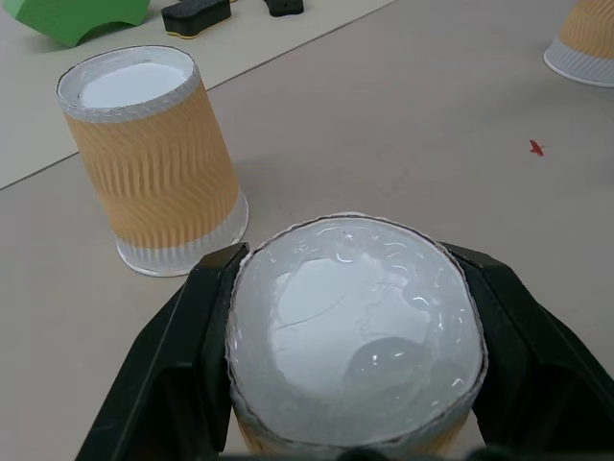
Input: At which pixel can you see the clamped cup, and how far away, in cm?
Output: x=356, y=336, 6.5 cm
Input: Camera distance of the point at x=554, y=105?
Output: approx. 26.6 cm
